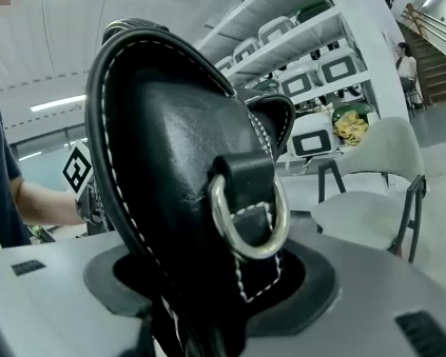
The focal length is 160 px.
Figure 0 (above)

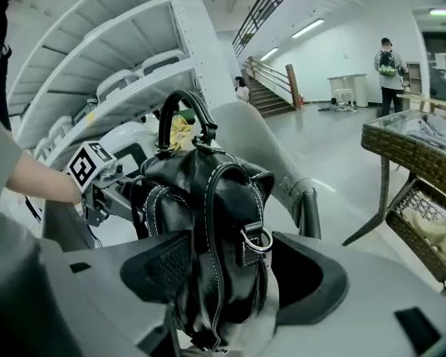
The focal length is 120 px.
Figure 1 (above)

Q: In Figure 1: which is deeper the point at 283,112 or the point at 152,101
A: The point at 283,112, I'd say.
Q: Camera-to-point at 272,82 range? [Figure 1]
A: About 339.8 cm from the camera.
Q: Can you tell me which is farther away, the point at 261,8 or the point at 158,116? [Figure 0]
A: The point at 261,8 lies farther out.
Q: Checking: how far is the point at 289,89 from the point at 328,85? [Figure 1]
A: roughly 112.7 cm
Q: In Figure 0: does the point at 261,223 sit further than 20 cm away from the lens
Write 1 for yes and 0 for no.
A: 0
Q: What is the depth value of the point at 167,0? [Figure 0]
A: It's roughly 113.3 cm from the lens.
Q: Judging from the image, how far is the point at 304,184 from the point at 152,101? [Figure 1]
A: That's roughly 107.6 cm.
